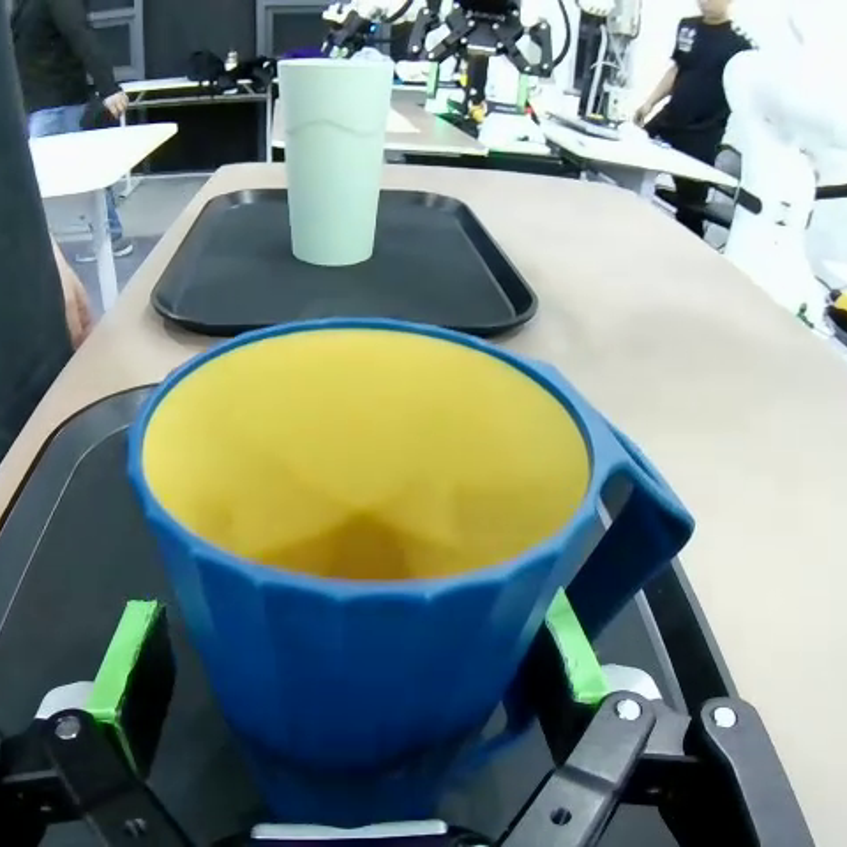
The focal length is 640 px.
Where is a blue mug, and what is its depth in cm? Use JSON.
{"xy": [314, 493], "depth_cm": 14.1}
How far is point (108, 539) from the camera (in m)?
0.24
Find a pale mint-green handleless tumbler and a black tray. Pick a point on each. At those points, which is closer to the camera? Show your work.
Pale mint-green handleless tumbler: at (334, 97), depth ~ 41.0 cm
Black tray: at (436, 272), depth ~ 48.5 cm
Compare the depths: 41.0 < 48.5
Answer: pale mint-green handleless tumbler
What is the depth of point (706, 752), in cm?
7.9
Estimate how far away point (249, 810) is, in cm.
15.4
